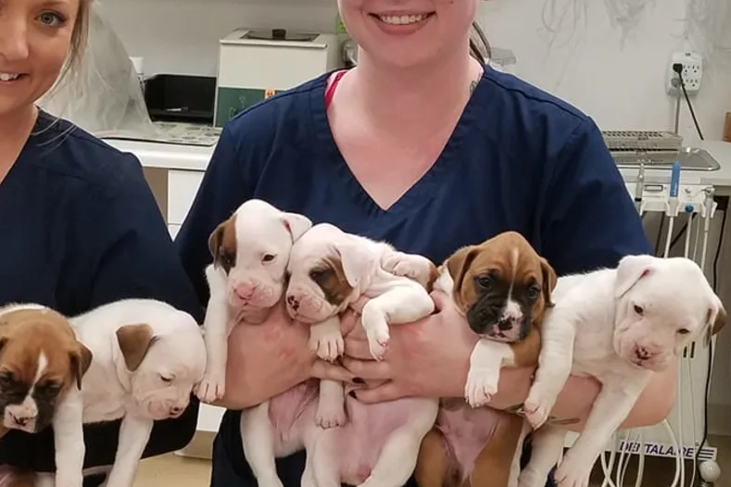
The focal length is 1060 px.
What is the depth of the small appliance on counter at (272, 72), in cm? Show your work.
Edges: (214, 104), (340, 40)
Physical size ≈ 41.4 cm
Size in pixels = √((340 − 214)² + (104 − 40)²) = 141 px
Distance = focal length × physical size / size in pixels = 1060 × 41.4 / 141 = 311.2 cm
